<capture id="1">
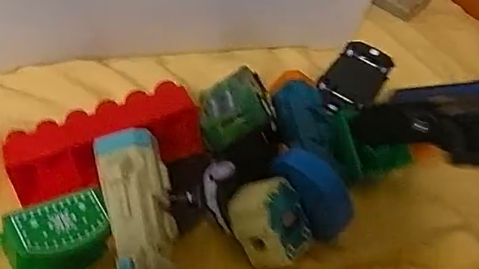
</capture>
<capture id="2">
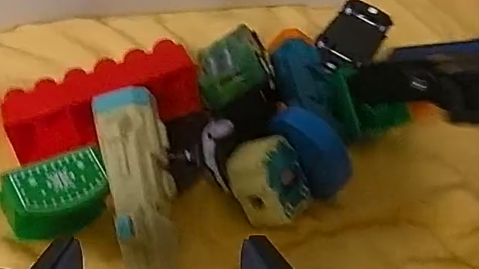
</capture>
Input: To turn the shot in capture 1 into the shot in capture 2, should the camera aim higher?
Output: No
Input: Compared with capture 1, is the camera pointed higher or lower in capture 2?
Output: Lower
